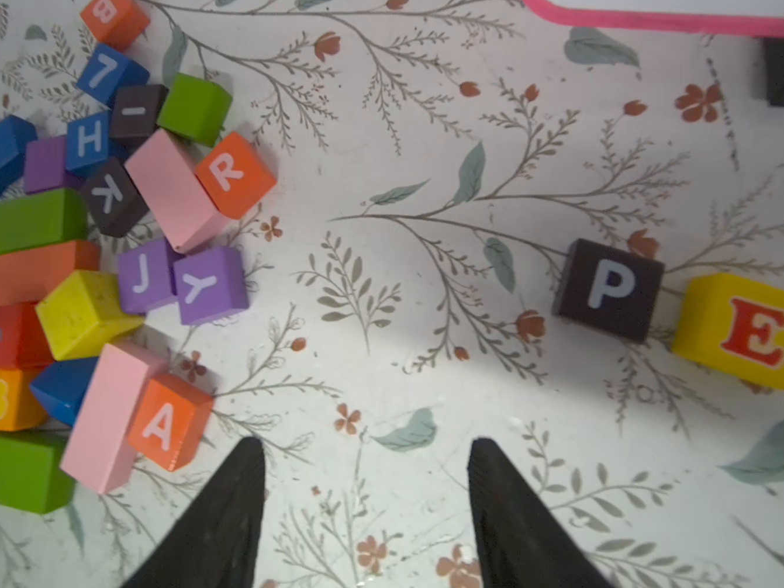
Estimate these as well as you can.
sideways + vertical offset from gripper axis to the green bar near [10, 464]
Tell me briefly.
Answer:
It's 0.181 m left and 0.095 m down.
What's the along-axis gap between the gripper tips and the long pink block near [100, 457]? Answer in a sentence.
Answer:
Depth-wise, along the approach, the long pink block near [100, 457] lies in front of the fingers by 0.062 m.
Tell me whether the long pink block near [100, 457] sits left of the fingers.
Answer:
Yes
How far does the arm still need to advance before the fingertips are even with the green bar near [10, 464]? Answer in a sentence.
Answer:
Only counting the approach direction, the green bar near [10, 464] is forward of the fingertip plane by 0.066 m.
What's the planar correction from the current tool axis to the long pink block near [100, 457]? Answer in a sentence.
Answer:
It's 0.128 m left and 0.083 m down in the gripper's frame.
